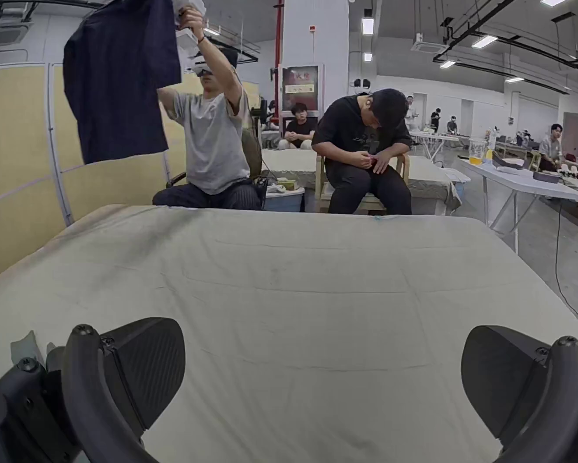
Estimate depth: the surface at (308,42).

Maybe 314.5 cm.

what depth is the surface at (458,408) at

Estimated at 27.1 cm.

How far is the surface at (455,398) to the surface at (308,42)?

My estimate is 431.8 cm.

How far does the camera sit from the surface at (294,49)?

That's 322.3 cm.

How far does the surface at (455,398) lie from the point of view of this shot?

Roughly 28.9 cm.

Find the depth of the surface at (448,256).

It's 67.2 cm away.

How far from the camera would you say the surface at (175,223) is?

The depth is 100.2 cm.

